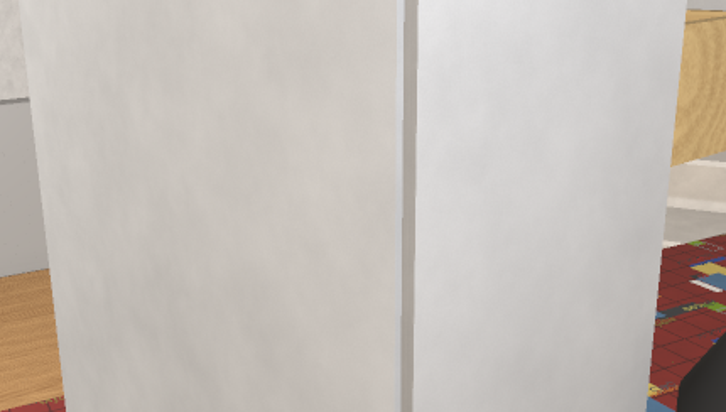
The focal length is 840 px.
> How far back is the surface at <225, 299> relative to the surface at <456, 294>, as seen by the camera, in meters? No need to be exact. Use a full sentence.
The difference in camera distance, the surface at <225, 299> minus the surface at <456, 294>, is 0.10 metres.
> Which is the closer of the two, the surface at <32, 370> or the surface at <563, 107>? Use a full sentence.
In the comparison between the surface at <32, 370> and the surface at <563, 107>, the closer to the camera is the surface at <563, 107>.
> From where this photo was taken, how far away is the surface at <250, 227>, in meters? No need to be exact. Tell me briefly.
The depth of the surface at <250, 227> is 0.41 metres.
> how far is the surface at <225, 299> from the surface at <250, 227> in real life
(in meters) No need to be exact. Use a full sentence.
The surface at <250, 227> and the surface at <225, 299> are 0.06 metres apart.
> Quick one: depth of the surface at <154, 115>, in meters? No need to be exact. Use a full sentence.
In camera coordinates, the surface at <154, 115> has a depth of 0.47 metres.
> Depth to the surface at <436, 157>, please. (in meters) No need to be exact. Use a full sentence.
The estimated depth of the surface at <436, 157> from the camera is 0.32 metres.
